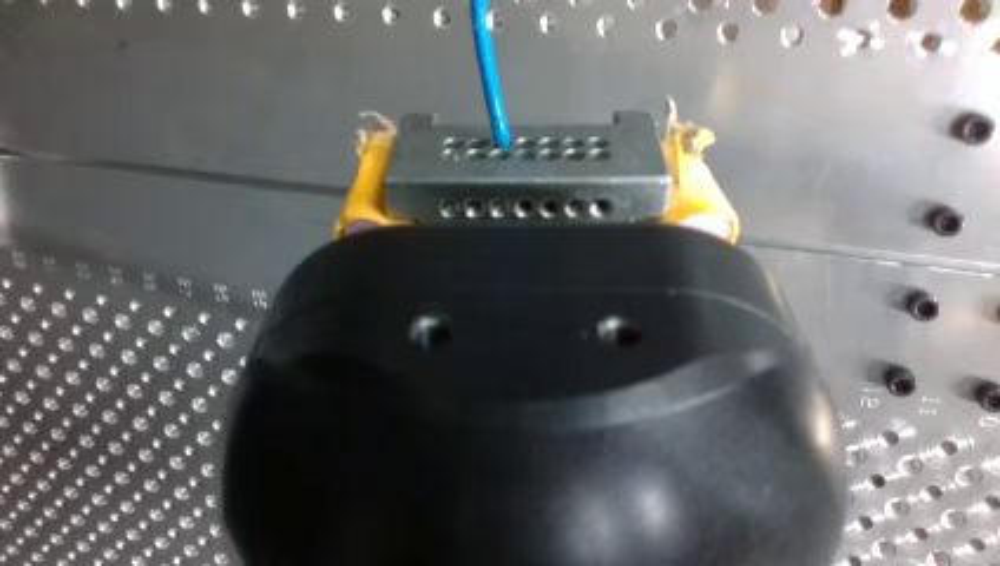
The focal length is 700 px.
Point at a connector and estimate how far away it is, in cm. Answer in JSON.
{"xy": [527, 194], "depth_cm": 11.9}
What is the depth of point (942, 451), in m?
0.263
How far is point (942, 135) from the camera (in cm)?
22.7
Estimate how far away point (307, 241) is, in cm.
30.9
